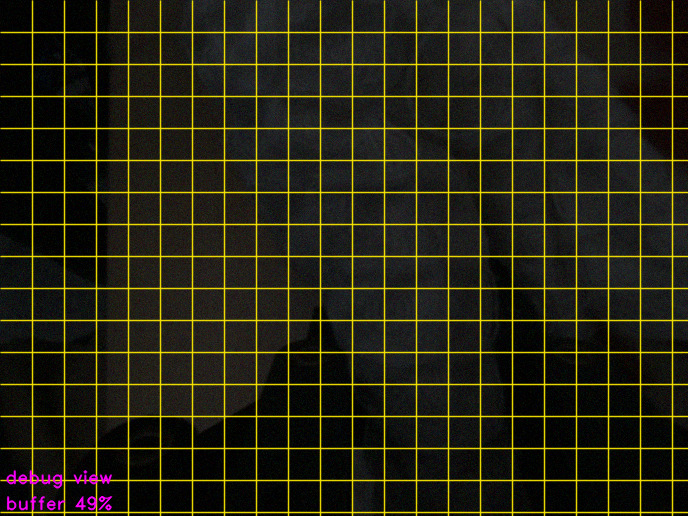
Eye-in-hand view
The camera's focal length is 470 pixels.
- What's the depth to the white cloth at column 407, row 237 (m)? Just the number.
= 0.068
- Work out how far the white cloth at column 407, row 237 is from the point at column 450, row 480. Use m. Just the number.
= 0.038
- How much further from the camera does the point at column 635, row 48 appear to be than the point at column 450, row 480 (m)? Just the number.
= 0.078
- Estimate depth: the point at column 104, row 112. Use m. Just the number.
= 0.262
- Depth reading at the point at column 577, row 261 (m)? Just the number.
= 0.084
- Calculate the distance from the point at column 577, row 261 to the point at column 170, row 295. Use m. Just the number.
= 0.157
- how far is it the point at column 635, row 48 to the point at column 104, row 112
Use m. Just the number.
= 0.254
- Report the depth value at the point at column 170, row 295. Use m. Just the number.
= 0.193
